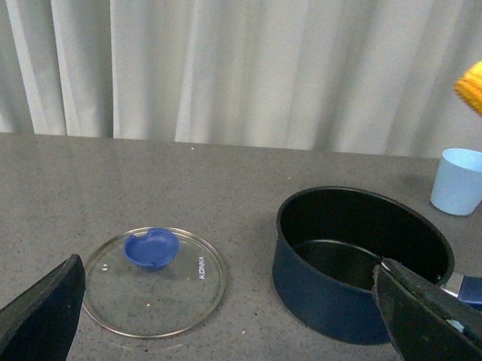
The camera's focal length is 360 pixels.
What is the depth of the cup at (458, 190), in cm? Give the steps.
Real span ≈ 10.1 cm
Edges: (453, 213), (468, 150)
Apparent span = √((468 − 453)² + (213 − 150)²) = 65 px
Depth = focal length × real span ÷ apparent span = 360 × 10.1 ÷ 65 = 55.9 cm
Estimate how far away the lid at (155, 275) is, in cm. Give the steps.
Real span ≈ 11.7 cm
Edges: (153, 337), (157, 228)
Apparent span = √((157 − 153)² + (337 − 228)²) = 109 px
Depth = focal length × real span ÷ apparent span = 360 × 11.7 ÷ 109 = 38.6 cm
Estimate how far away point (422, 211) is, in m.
0.548
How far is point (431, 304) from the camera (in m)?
0.079
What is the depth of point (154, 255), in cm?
39.2
